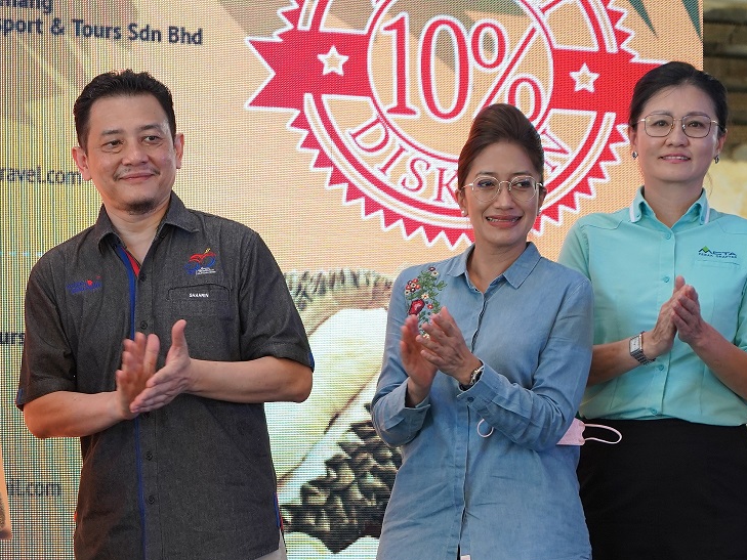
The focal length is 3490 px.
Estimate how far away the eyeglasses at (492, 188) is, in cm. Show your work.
Opposite edges: (464, 186), (541, 186)
True size ~ 14.4 cm
Size in the image = 541 - 464 = 77 px
Depth = focal length * true size / size in the image = 3490 * 14.4 / 77 = 652.7 cm
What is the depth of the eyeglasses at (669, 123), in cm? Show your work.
Opposite edges: (638, 125), (719, 126)
True size ~ 15.3 cm
Size in the image = sqrt((719 - 638)**2 + (126 - 125)**2) = 81 px
Depth = focal length * true size / size in the image = 3490 * 15.3 / 81 = 659.2 cm
